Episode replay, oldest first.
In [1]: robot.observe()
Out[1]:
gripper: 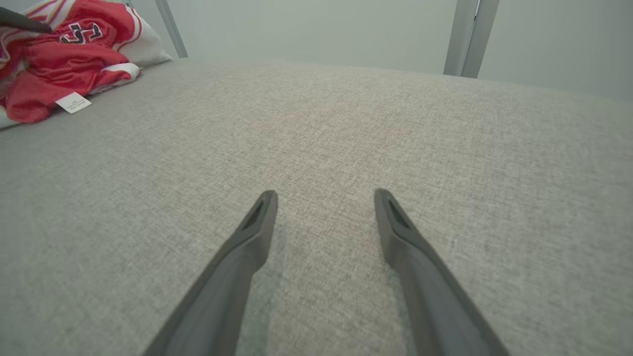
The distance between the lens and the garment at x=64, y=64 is 296 mm.
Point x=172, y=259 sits 111 mm from the camera.
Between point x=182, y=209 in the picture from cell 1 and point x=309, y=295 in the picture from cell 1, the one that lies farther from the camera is point x=182, y=209 in the picture from cell 1.
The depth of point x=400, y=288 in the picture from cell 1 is 89 mm.
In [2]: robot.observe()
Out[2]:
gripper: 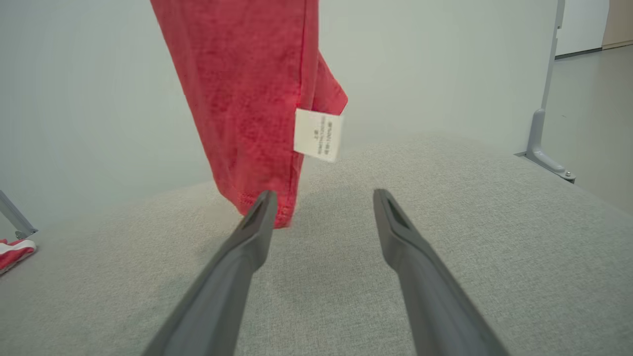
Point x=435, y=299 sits 63 mm from the camera.
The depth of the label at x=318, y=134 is 142 mm.
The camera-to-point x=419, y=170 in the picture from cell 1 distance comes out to 133 mm.
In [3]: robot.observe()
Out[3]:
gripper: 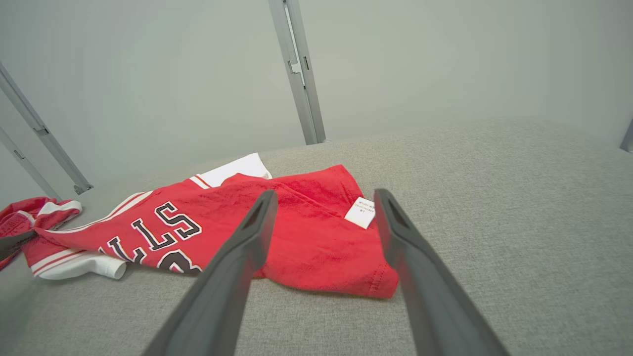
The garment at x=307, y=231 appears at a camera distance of 250 mm.
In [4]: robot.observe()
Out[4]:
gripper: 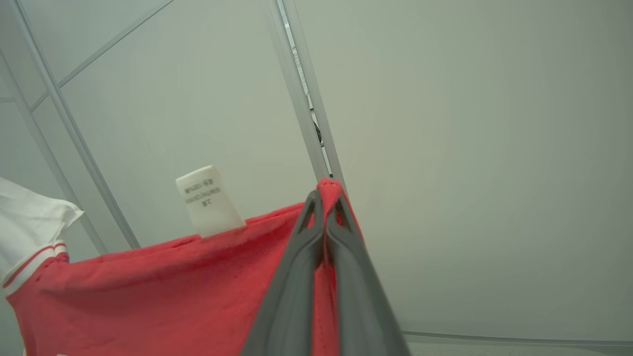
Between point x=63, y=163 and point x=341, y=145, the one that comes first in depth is point x=341, y=145.
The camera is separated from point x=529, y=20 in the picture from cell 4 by 463 mm.
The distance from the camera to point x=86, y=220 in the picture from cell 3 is 415 mm.
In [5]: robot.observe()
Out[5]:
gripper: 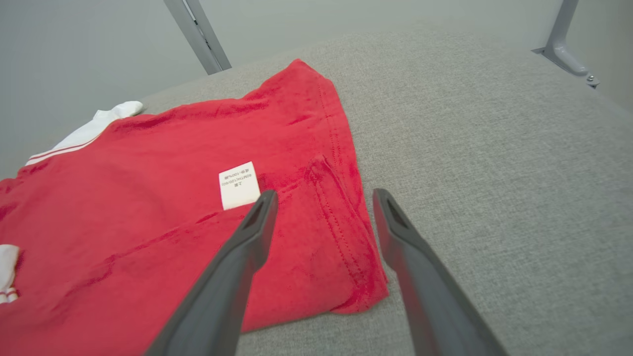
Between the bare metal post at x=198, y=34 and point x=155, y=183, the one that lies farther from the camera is the bare metal post at x=198, y=34.
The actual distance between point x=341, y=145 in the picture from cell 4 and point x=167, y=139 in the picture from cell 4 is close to 609 mm.
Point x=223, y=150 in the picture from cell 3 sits 870 mm from the camera.
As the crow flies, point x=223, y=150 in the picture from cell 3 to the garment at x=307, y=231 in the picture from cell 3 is 715 mm.
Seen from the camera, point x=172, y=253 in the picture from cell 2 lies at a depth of 331 mm.
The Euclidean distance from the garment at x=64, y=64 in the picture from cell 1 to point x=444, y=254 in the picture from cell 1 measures 463 mm.
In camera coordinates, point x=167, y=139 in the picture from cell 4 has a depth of 833 mm.
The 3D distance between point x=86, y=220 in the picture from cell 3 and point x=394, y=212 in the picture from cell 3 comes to 546 mm.
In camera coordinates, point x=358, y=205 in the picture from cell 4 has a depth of 699 mm.
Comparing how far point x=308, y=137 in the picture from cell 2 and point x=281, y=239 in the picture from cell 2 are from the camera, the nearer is point x=308, y=137 in the picture from cell 2.
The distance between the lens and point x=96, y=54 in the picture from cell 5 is 610 mm.
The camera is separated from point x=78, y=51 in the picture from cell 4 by 856 mm.
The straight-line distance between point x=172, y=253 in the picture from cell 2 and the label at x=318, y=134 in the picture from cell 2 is 303 mm.
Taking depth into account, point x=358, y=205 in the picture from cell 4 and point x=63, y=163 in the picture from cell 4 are 1221 mm apart.
